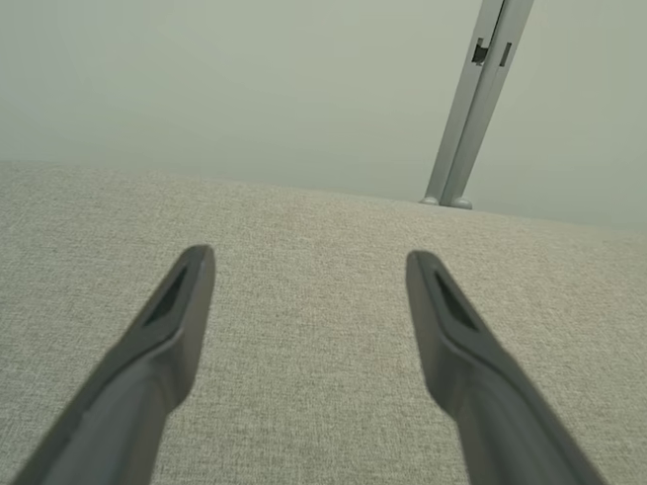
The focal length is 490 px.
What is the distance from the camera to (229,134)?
0.663 m

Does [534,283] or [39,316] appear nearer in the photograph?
[39,316]

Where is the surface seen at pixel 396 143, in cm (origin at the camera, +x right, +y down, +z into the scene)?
(10.7, -14.4, 71.8)

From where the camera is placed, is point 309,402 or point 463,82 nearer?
point 309,402

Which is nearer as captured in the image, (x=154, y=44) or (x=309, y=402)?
(x=309, y=402)

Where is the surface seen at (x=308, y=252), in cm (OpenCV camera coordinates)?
(-1.0, 0.8, 35.0)

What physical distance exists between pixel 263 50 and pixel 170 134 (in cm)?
16.6

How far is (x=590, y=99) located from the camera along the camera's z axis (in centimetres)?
74.3

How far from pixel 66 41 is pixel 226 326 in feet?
1.568

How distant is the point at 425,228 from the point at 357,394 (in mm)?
201

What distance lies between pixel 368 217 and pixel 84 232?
0.225m

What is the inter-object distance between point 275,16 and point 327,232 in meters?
0.352

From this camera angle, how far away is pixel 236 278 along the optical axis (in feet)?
1.017

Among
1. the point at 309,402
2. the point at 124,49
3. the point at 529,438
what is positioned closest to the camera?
the point at 529,438

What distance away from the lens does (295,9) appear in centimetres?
59.8

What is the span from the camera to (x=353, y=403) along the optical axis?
0.791ft

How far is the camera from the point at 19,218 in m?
0.328

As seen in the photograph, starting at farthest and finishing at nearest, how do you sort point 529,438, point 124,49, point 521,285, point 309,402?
point 124,49
point 521,285
point 309,402
point 529,438

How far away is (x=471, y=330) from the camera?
3.48 inches

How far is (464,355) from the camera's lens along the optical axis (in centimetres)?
8.4

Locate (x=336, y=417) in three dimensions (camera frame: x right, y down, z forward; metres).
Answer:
(0.006, 0.084, 0.233)

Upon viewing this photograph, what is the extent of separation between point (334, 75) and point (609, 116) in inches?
17.22

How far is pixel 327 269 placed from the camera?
13.17 inches
